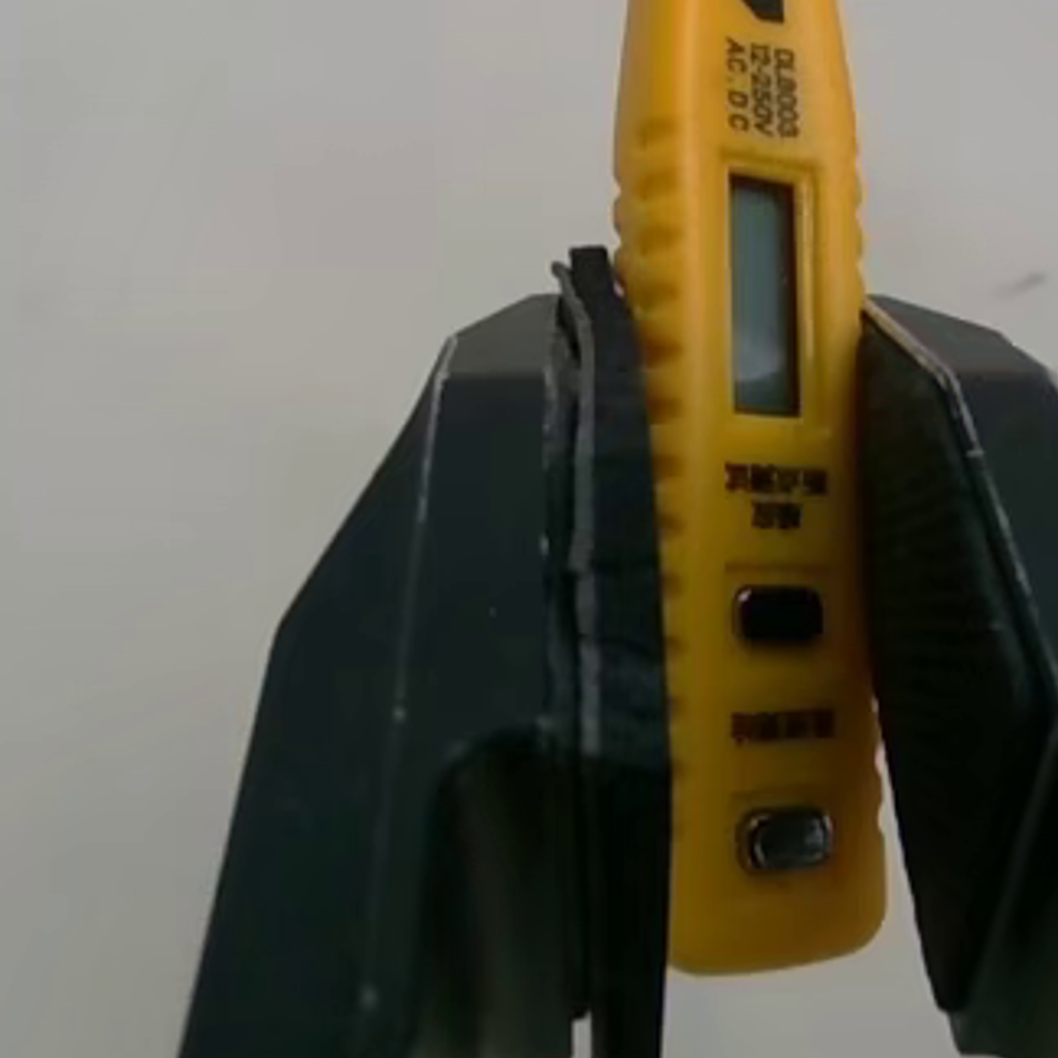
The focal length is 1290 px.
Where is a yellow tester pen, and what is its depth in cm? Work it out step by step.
Pixel: (736, 128)
Endpoints: (633, 309), (861, 301)
Apparent size = sqrt((861 - 633)^2 + (309 - 301)^2) = 228 px
True size: about 1.5 cm
Distance from the camera = focal length * true size / apparent size = 1290 * 1.5 / 228 = 8.5 cm
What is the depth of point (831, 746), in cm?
7.9
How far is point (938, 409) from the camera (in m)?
0.07
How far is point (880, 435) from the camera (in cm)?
8.0
